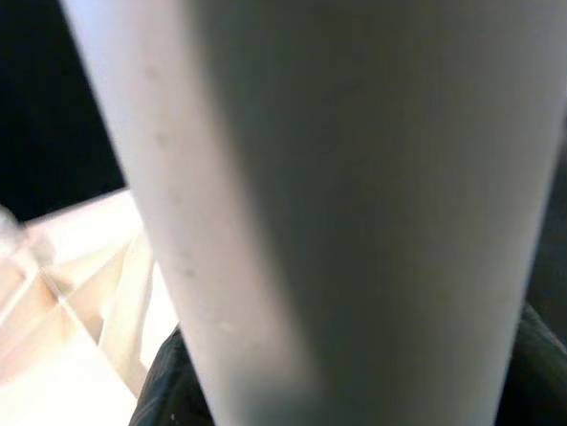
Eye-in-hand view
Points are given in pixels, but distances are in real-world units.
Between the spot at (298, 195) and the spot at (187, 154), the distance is 14 mm.
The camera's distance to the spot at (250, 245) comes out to 49 mm.
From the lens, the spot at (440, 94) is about 43 mm away.
